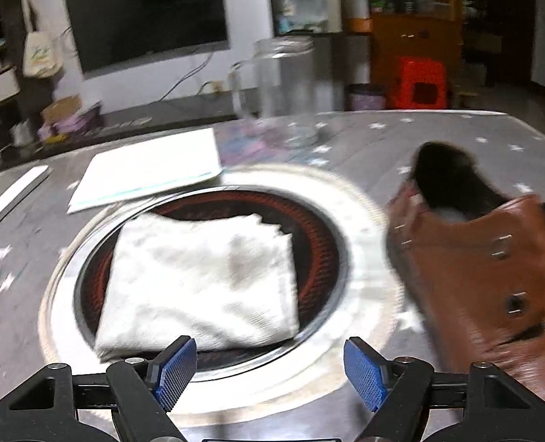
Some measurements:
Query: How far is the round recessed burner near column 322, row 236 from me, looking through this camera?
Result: I'd say 300 mm.
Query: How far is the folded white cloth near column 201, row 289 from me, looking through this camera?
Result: I'd say 248 mm.
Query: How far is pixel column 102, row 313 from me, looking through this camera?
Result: I'd say 233 mm.
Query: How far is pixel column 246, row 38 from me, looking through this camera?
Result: I'd say 2053 mm.
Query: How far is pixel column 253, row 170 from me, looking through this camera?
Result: I'd say 415 mm.
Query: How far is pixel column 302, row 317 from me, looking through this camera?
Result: I'd say 230 mm.
